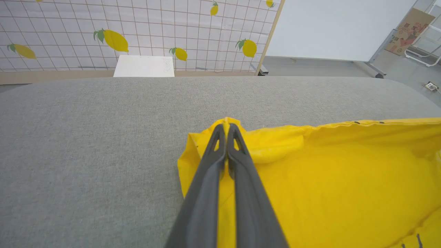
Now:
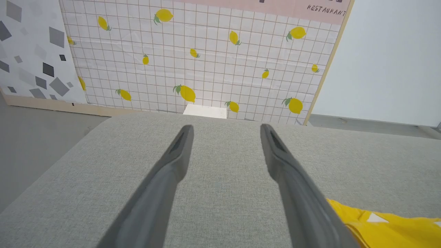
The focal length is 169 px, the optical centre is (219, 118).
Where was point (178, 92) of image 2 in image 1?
[102, 40]
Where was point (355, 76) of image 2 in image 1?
[307, 11]
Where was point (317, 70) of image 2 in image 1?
[272, 4]
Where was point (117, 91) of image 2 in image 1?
[9, 47]
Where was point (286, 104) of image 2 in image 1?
[240, 47]
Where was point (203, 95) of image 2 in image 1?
[138, 41]
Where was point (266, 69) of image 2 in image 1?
[215, 3]
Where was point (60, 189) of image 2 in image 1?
out of view
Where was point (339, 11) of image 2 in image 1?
out of view
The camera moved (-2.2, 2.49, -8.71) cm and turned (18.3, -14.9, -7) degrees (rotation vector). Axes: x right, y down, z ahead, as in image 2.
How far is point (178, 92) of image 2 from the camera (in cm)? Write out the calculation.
In image 1: (102, 40)
Lens distortion: small
With the camera's turn undone = (102, 40) rotated by (-18.3, 14.9, 7) degrees = (170, 96)
Shift in x = 170 - 178 = -8 px, too small to triangulate
Depth by eye ≈ 91.2 cm
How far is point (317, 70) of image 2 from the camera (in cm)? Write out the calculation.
In image 1: (272, 4)
Lens distortion: small
With the camera's turn undone = (272, 4) rotated by (-18.3, 14.9, 7) degrees = (324, 71)
Shift in x = 324 - 317 = 7 px, too small to triangulate
Depth by eye ≈ 83.0 cm
